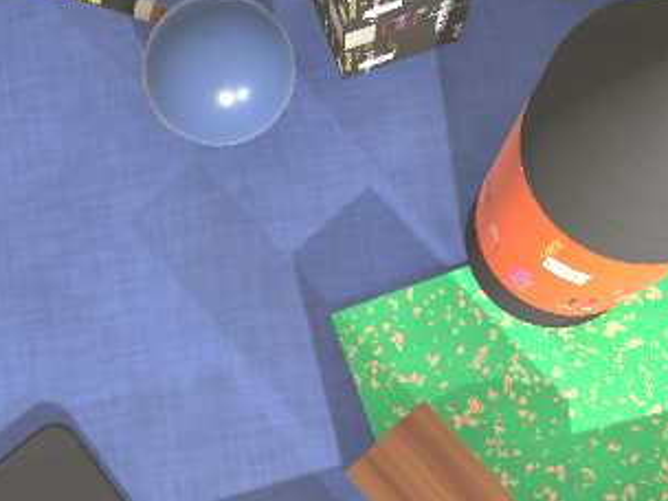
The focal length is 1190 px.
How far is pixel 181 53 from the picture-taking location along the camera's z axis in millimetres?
483

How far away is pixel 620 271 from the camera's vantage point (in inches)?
15.39

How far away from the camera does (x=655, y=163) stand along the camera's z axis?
0.319m

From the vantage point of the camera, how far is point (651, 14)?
1.034ft

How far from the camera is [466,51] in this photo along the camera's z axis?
552mm

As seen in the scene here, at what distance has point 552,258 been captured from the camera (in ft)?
1.344

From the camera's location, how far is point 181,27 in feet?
1.596
